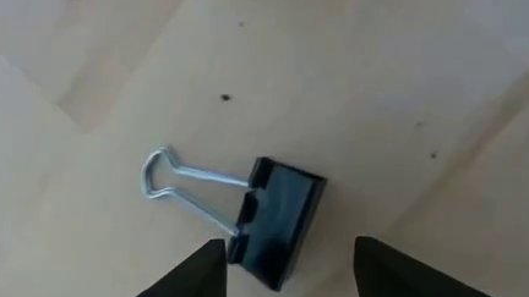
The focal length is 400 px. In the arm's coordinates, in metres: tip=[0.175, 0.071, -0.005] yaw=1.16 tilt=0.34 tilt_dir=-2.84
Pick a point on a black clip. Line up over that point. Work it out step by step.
Black clip: pixel (272, 221)
Spot straight below the gripper: (287, 250)
Error right in the picture ≈ -0.004 m
Error up in the picture ≈ 0.008 m
Picture right, in the arm's axes = (cos(yaw), sin(yaw)) = (cos(1.16), sin(1.16)) = (0.399, 0.917)
Picture up, in the arm's axes = (-sin(yaw), cos(yaw)) = (-0.917, 0.399)
Move = error right × picture right + error up × picture up = -0.004 × (0.399, 0.917) + 0.008 × (-0.917, 0.399) = (-0.009, 0.000) m
Target = tip + move = (0.175, 0.071) + (-0.009, 0.000) = (0.166, 0.071) m
Length of the move = √((-0.009)² + 0.000²) = 0.009 m
Lined up before moving (within 0.02 m)? 0.009 < 0.02, so yes
